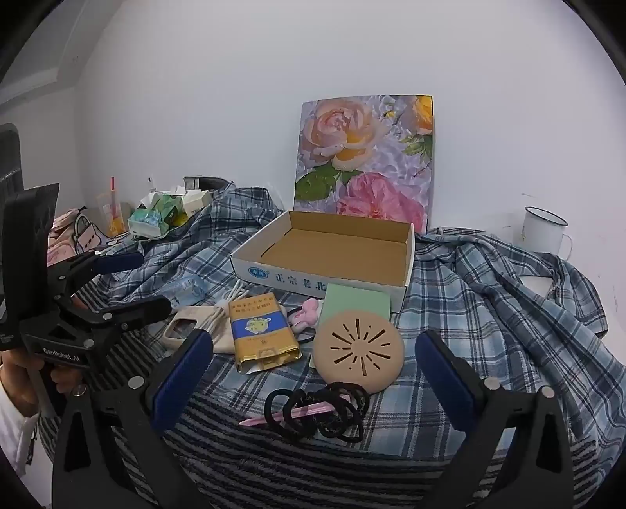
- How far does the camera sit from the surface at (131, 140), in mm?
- Approximately 876mm.
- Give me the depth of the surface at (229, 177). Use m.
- The camera is 0.707m from the surface at (229, 177).
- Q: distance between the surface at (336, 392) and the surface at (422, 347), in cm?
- About 9.3cm, straight-line.
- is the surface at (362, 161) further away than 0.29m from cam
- Yes.
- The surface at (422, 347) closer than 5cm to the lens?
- No.
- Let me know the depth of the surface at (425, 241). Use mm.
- Roughly 386mm.
